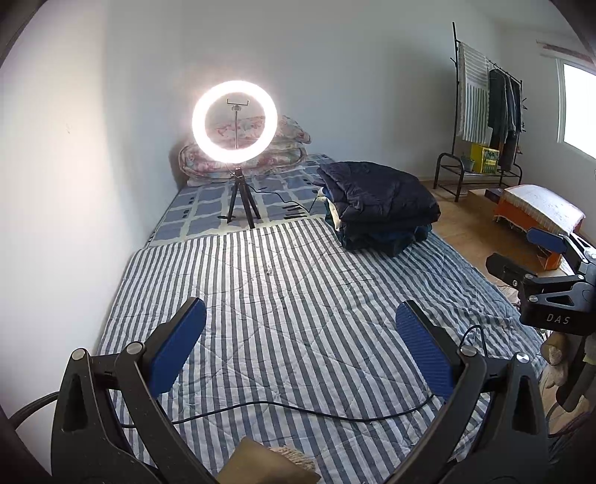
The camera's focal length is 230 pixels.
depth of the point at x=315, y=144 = 1666 millimetres.
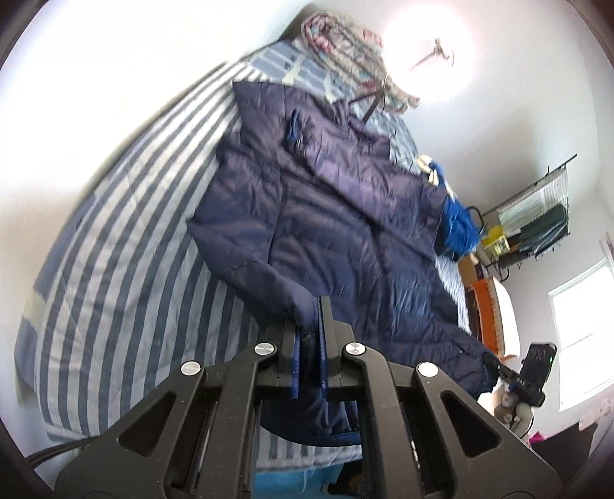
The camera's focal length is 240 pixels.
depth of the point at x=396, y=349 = 295 millimetres.
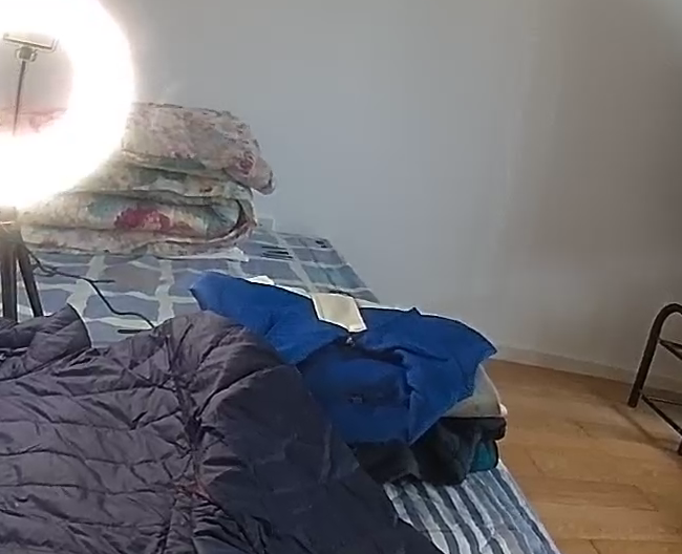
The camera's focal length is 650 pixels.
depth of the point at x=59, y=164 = 773 millimetres.
